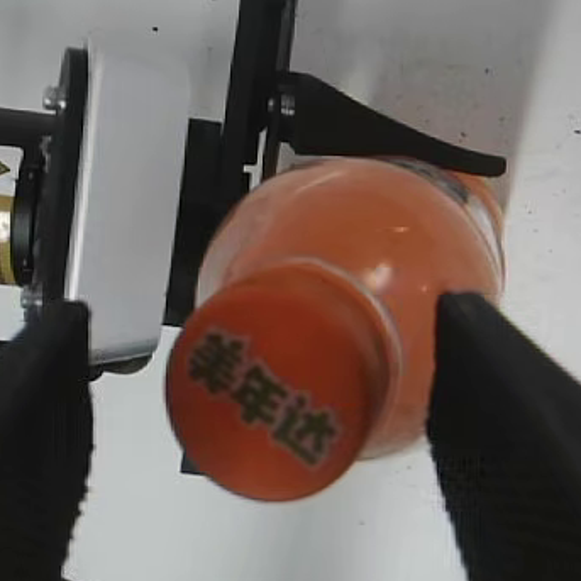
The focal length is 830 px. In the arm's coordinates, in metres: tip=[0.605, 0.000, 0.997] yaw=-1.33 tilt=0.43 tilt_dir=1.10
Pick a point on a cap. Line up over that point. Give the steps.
Cap: pixel (278, 387)
Going straight down, the gripper lands at: (263, 357)
Error right in the image ≈ 0.007 m
Error up in the image ≈ 0.001 m
Image right, in the arm's axes = (cos(yaw), sin(yaw)) = (cos(-1.33), sin(-1.33)) = (0.238, -0.971)
Image up, in the arm's axes = (-sin(yaw), cos(yaw)) = (0.971, 0.238)
Move = error right × image right + error up × image up = 0.007 × (0.238, -0.971) + 0.001 × (0.971, 0.238) = (0.003, -0.007) m
Goal = tip + move = (0.605, 0.000) + (0.003, -0.007) = (0.608, -0.007) m
Length of the move = √(0.003² + (-0.007)²) = 0.008 m
Lined up before the move (within 0.02 m)? 0.008 < 0.02, so yes
